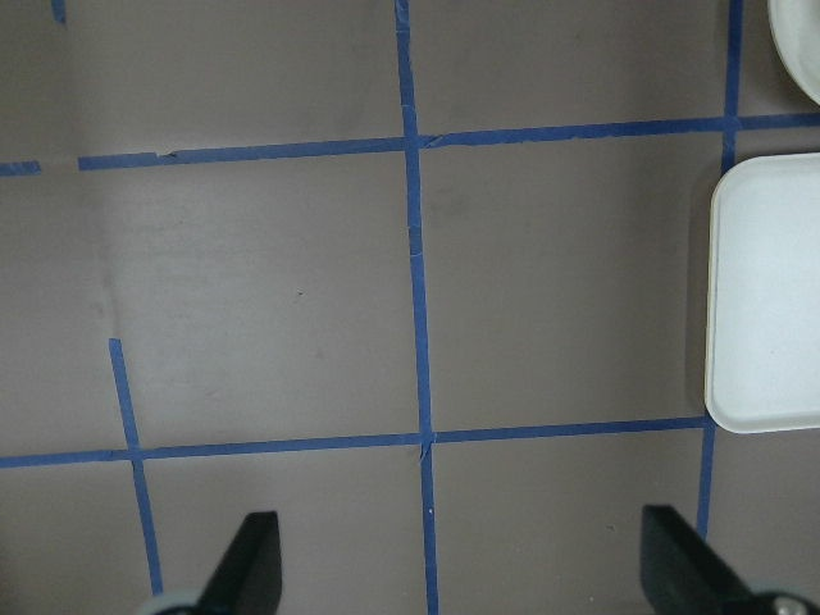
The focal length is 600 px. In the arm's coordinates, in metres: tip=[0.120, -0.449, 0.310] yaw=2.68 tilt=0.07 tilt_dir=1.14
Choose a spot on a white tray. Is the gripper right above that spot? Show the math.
White tray: at (769, 294)
Spot straight below the gripper: (427, 309)
Offset right in the image ≈ 0.272 m
Offset up in the image ≈ 0.007 m
Image right, in the arm's axes = (cos(yaw), sin(yaw)) = (cos(2.68), sin(2.68)) = (-0.895, 0.445)
Image up, in the arm's axes = (-sin(yaw), cos(yaw)) = (-0.445, -0.895)
Move = offset right × image right + offset up × image up = 0.272 × (-0.895, 0.445) + 0.007 × (-0.445, -0.895) = (-0.247, 0.115) m
Target = tip + move = (0.120, -0.449) + (-0.247, 0.115) = (-0.127, -0.334) m
Distance to move = √((-0.247)² + 0.115²) = 0.272 m
Lined up (within 0.02 m)? 0.272 ≥ 0.02, so no
